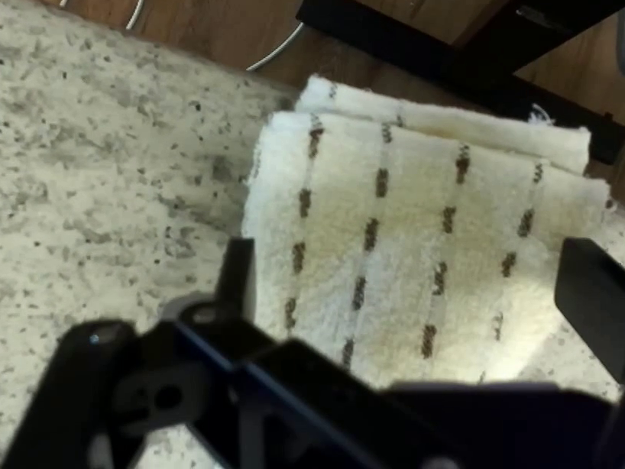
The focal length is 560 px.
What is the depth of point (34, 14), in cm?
20.4
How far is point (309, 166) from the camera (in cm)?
15.9
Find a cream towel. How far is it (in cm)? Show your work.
Pixel: (419, 202)
Edge pixels: (245, 212), (555, 273)
Apparent size = sqrt((555 - 245)^2 + (273 - 212)^2) = 316 px
Physical size ≈ 9.1 cm
Depth = focal length * physical size / apparent size = 560 * 9.1 / 316 = 16.1 cm
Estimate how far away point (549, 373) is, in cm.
20.5
